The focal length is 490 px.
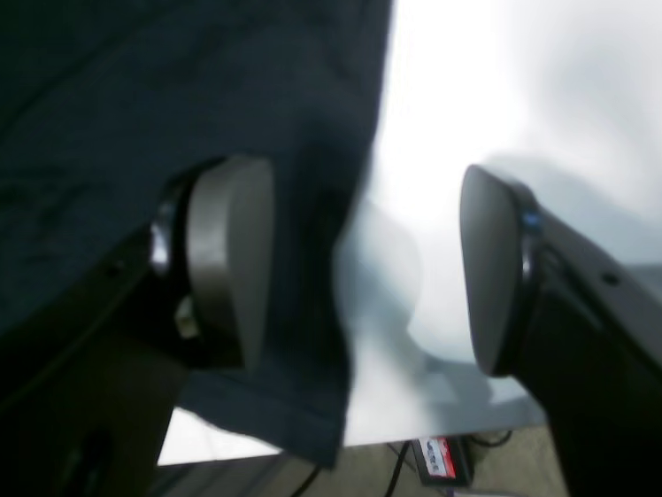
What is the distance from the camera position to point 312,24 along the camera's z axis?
14.7cm

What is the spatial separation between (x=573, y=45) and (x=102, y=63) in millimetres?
160

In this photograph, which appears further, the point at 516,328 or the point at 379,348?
the point at 379,348

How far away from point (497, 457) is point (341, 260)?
858 millimetres

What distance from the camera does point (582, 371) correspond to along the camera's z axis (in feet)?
0.23

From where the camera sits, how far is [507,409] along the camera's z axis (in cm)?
14.8

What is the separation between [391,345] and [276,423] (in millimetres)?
56

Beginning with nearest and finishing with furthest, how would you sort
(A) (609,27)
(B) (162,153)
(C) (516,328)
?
(C) (516,328)
(A) (609,27)
(B) (162,153)

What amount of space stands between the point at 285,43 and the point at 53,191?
101 mm

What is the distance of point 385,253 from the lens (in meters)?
0.15

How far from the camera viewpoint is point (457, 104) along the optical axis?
0.14 metres

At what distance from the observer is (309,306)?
165mm

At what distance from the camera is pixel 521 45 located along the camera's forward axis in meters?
0.13

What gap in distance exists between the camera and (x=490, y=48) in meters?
0.13

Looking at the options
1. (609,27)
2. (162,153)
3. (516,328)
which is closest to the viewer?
(516,328)

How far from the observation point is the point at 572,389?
0.242ft

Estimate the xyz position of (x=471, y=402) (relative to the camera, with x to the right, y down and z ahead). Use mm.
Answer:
(45, 49, 152)

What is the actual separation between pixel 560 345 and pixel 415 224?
0.08m

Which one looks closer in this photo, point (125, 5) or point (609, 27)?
point (609, 27)

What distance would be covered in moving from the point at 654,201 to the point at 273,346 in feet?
0.41

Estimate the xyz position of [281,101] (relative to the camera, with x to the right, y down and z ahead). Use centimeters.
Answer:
(-1.5, -4.7, 15.6)

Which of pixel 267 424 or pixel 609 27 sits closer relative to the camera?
pixel 609 27

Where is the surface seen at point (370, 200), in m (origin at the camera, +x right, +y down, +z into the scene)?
(0.013, -0.015, 0.152)
